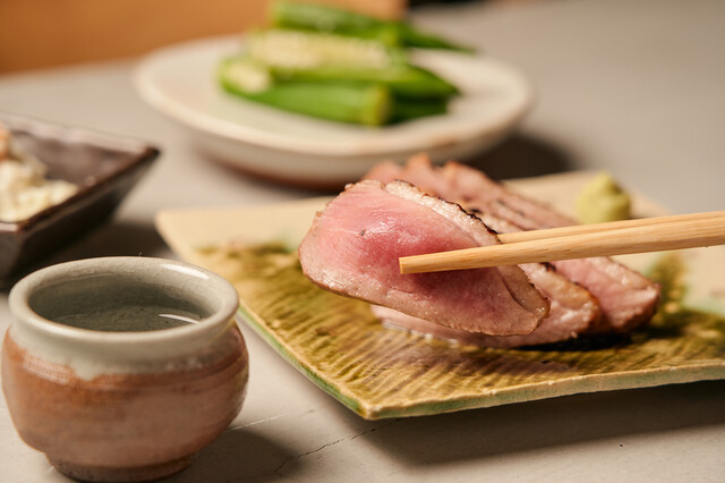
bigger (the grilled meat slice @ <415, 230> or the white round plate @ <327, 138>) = The white round plate
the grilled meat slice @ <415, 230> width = 3 centimetres
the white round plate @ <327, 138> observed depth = 47 centimetres
